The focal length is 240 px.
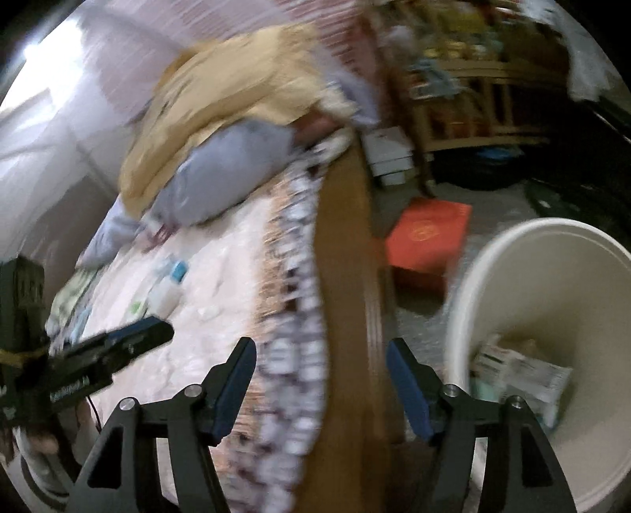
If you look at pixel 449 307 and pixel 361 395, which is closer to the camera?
pixel 361 395

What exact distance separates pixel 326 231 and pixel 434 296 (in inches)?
19.90

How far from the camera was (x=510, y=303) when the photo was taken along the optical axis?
8.31 inches

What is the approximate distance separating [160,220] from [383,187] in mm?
882

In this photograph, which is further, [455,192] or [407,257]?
[455,192]

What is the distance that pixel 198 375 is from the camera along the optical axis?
0.210 m

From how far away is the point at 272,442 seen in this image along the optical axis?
13.6 cm

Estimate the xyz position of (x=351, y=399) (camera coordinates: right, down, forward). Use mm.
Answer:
(24, 84, 157)

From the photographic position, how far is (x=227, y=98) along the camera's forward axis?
0.303 metres

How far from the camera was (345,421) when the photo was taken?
0.485ft

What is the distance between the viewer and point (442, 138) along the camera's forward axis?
2.304ft

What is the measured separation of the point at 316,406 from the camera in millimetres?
150

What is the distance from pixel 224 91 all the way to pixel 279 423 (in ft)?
1.530

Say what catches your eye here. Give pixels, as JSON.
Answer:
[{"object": "white bin", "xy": [552, 253]}]

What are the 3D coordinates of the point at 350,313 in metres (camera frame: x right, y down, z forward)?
(0.027, 0.028, 0.202)

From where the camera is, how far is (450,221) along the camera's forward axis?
0.649 metres

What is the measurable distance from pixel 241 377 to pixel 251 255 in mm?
223

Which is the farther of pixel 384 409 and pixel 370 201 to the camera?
pixel 370 201
